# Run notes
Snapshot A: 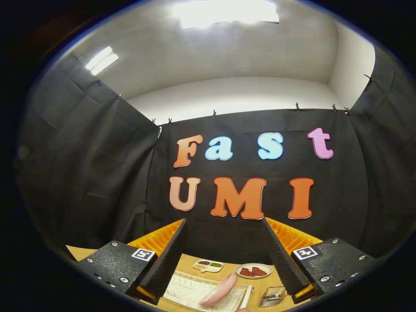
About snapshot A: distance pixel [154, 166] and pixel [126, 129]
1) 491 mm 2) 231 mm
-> 1) 491 mm
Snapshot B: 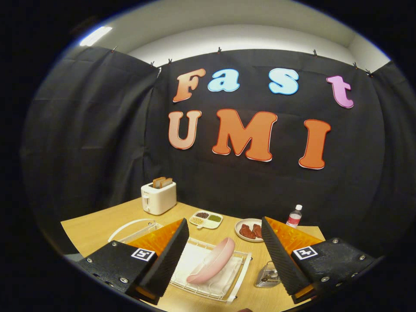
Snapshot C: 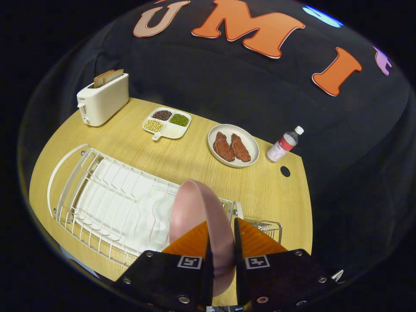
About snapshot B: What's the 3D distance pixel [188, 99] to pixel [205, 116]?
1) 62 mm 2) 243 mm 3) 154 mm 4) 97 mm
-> 2) 243 mm
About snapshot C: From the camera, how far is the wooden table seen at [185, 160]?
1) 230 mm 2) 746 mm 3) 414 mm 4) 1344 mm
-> 3) 414 mm
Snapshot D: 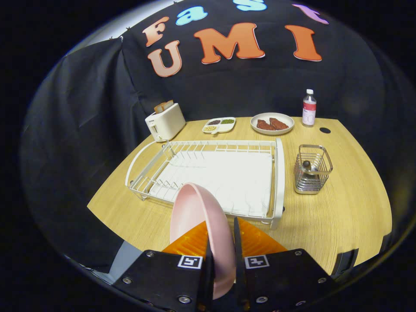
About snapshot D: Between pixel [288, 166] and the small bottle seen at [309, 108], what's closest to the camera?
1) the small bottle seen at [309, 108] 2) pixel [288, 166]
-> 2) pixel [288, 166]
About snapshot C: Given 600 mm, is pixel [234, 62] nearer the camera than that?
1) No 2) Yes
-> 2) Yes
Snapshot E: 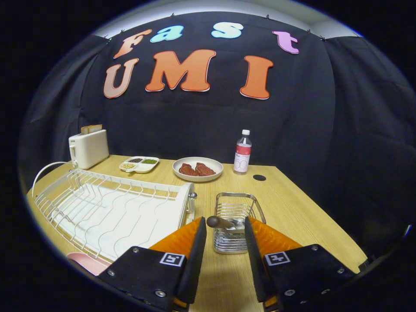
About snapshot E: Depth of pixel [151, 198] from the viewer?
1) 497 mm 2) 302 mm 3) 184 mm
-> 2) 302 mm
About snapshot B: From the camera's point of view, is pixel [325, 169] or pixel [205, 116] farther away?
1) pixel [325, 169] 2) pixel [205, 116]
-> 2) pixel [205, 116]
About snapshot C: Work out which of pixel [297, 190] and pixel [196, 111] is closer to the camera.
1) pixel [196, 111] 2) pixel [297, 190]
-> 2) pixel [297, 190]
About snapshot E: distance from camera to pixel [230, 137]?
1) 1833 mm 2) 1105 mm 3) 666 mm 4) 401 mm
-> 3) 666 mm
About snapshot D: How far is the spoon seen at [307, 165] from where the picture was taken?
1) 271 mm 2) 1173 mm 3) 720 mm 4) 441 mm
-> 1) 271 mm
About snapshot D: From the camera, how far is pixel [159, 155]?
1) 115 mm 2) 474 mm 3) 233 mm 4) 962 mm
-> 2) 474 mm
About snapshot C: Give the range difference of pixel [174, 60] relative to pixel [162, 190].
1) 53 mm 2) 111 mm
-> 2) 111 mm
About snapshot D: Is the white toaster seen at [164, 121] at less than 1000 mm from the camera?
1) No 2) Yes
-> 2) Yes
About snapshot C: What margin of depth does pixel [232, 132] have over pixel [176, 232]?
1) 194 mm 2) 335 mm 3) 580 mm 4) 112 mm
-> 2) 335 mm
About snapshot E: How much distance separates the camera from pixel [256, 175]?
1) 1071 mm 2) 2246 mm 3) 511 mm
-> 3) 511 mm
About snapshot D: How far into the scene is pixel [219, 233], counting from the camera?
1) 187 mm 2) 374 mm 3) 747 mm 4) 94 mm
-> 4) 94 mm
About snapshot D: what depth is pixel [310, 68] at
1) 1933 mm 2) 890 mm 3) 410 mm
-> 3) 410 mm
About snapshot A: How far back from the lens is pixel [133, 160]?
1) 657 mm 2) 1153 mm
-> 2) 1153 mm
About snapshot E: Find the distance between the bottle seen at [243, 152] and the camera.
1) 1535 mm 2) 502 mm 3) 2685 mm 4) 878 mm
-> 2) 502 mm
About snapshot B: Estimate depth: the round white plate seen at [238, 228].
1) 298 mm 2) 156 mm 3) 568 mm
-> 3) 568 mm
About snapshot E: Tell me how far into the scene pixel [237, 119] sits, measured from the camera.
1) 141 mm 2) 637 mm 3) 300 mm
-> 2) 637 mm
